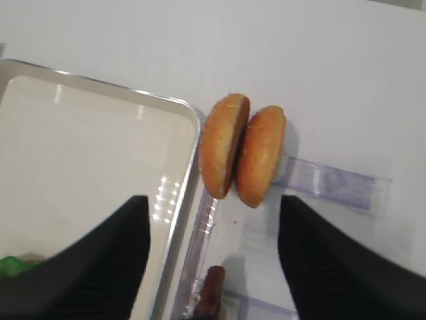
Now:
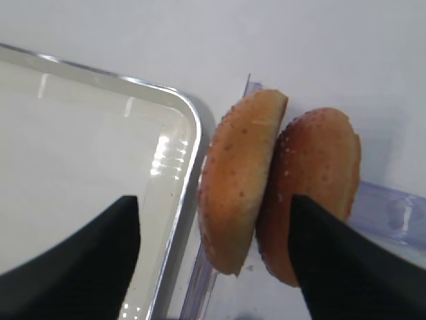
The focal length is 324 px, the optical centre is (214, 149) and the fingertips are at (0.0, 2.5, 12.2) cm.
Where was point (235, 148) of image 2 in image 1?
[218, 117]
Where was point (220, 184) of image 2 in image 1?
[210, 136]
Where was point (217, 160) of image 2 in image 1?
[208, 125]
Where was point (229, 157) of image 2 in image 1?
[215, 122]
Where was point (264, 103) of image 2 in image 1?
[233, 97]
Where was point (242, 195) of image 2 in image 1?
[221, 138]
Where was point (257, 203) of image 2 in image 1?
[229, 143]
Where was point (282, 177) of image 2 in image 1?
[246, 139]
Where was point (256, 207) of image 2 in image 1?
[228, 145]
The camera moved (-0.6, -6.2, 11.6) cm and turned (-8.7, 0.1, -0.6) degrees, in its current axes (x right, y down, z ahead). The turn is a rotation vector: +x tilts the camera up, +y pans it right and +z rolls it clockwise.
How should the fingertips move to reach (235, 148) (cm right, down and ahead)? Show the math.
Same point in image 1: (218, 117)
Lens distortion: small
With the camera's turn undone = (218, 117) rotated by (8.7, -0.1, 0.6) degrees = (218, 66)
Disparity in y = 66 - 148 = -82 px
Pixels from centre = 66 - 149 = -83 px
Depth = (focal length * move down - pixels from centre * move ahead) / disparity = (324 * (-6.2) - (-83) * 11.6) / (-82) = (-2008.8 - (-962.8)) / (-82) = -1046 / (-82) = 12.8 cm
Right of the camera = (x - centre x) * depth / focal length = (235 - 214) * 12.8 / 324 = 0.8 cm
Down from the camera = (y - centre y) * depth / focal length = (148 - 149) * 12.8 / 324 = 0.0 cm
Offset = (right, down, depth) - fingertips = (0.8, 0.0, 12.8) - (0.0, 2.5, 12.2) = (0.8, -2.5, 0.6) cm
Between the fingers? no
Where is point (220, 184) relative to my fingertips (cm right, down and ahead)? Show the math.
Same point in image 1: (210, 136)
Lens distortion: small
With the camera's turn undone = (210, 136) rotated by (8.7, -0.1, 0.6) degrees = (210, 86)
Disparity in y = 86 - 184 = -98 px
Pixels from centre = 86 - 149 = -63 px
Depth = (focal length * move down - pixels from centre * move ahead) / disparity = (324 * (-6.2) - (-63) * 11.6) / (-98) = (-2008.8 - (-730.8)) / (-98) = -1278 / (-98) = 13.0 cm
Right of the camera = (x - centre x) * depth / focal length = (220 - 214) * 13.0 / 324 = 0.2 cm
Down from the camera = (y - centre y) * depth / focal length = (184 - 149) * 13.0 / 324 = 1.4 cm
Offset = (right, down, depth) - fingertips = (0.2, 1.4, 13.0) - (0.0, 2.5, 12.2) = (0.2, -1.1, 0.8) cm
Between the fingers? maybe
